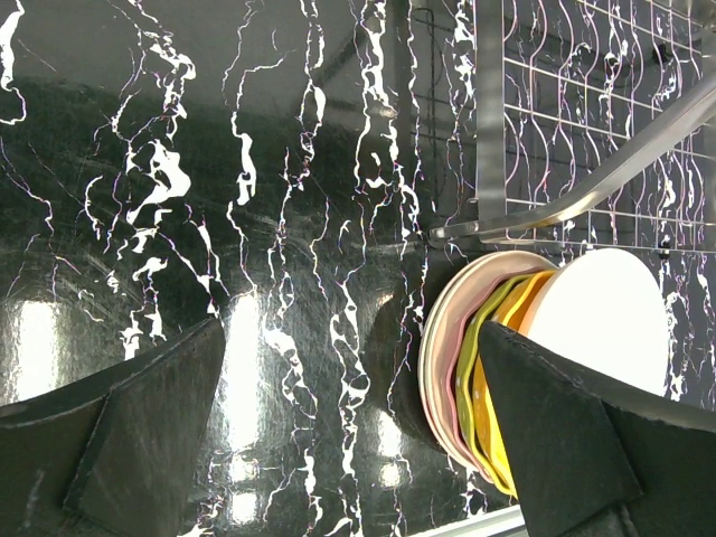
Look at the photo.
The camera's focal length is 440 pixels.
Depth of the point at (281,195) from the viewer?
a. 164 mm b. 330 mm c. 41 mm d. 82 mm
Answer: b
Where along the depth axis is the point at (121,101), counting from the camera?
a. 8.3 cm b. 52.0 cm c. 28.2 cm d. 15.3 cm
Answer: c
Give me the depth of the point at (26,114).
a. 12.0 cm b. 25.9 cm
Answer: b
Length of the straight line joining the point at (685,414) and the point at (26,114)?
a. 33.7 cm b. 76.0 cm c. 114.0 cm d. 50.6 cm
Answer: a
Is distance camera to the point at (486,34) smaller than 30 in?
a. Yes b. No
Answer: a
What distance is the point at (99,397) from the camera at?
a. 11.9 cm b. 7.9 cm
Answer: b
